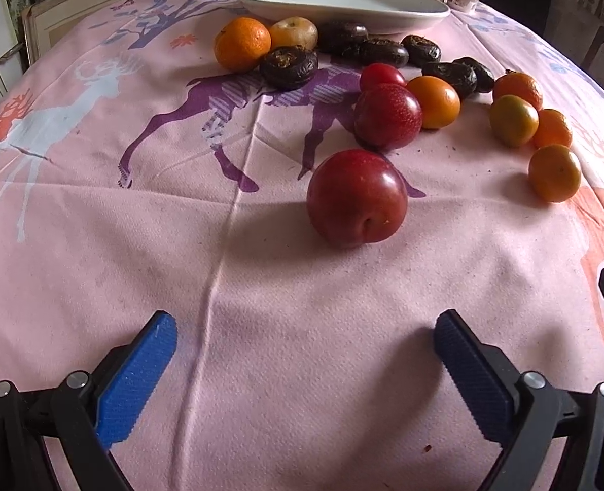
camera to the spot at (222, 61) distance pls
Tell me briefly. In this image, the depth of the spot at (222, 61) is roughly 20.3 cm.
camera to the spot at (153, 26) distance pls
Tell me briefly. In this image, the depth of the spot at (153, 26) is roughly 30.6 cm.
camera to the spot at (272, 22) distance pls
Tell me briefly. In this image, the depth of the spot at (272, 22) is roughly 28.3 cm.
camera to the spot at (236, 106) distance pls
Tell me briefly. In this image, the depth of the spot at (236, 106) is roughly 19.2 cm.
camera to the spot at (434, 327) distance pls
Tell me briefly. In this image, the depth of the spot at (434, 327) is roughly 10.7 cm.
